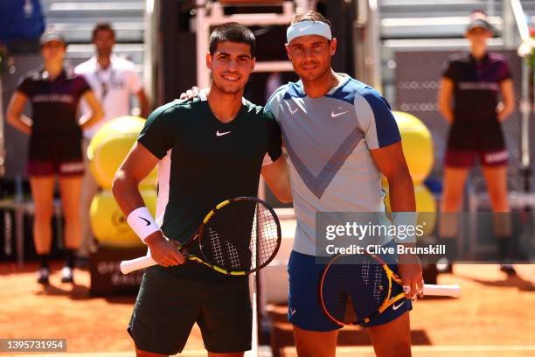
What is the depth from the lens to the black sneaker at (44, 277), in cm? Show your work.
Edges: (43, 267), (43, 284)
Actual span parallel to the image plane ≈ 14.5 cm
Apparent span = 284 - 267 = 17 px
Focal length ≈ 1890 px
Depth = focal length × actual span / apparent span = 1890 × 14.5 / 17 = 1612.1 cm
